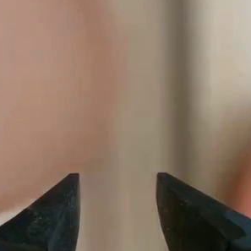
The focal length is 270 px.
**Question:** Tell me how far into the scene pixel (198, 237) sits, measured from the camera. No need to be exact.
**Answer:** I'd say 7 cm.

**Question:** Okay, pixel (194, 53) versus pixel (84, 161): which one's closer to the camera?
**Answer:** The nearer one is pixel (84, 161).

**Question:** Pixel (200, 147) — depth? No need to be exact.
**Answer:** 23 cm or so.

